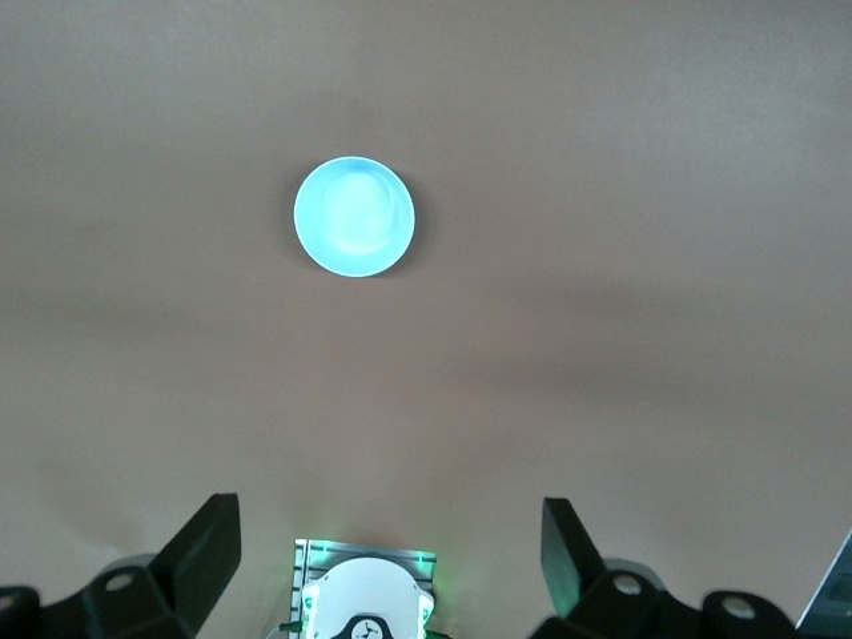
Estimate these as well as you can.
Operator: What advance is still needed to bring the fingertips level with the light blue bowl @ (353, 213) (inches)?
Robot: approx. 16.2 inches
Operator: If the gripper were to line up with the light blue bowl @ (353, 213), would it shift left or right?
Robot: left
